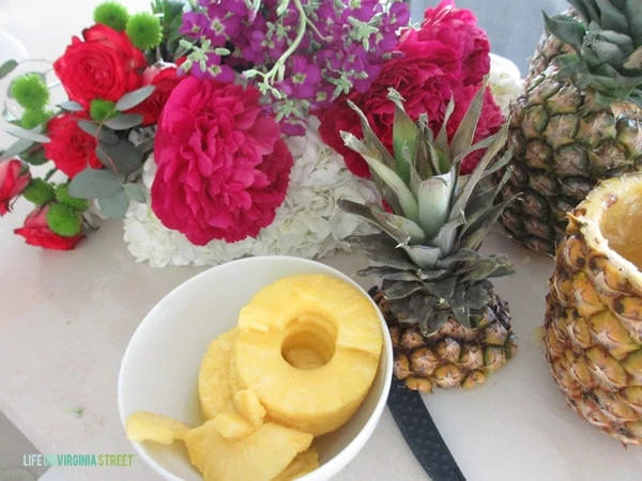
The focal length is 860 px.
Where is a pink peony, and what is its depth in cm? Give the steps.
Location: (218, 163)
Endpoints: (210, 81), (225, 239)
Size in the image = √((225 − 210)² + (239 − 81)²) = 159 px
Real size ≈ 11.1 cm
Depth = focal length × real size ÷ size in the image = 860 × 11.1 ÷ 159 = 60.0 cm
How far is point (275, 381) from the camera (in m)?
0.545
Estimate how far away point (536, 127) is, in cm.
62.8
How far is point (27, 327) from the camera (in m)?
0.678
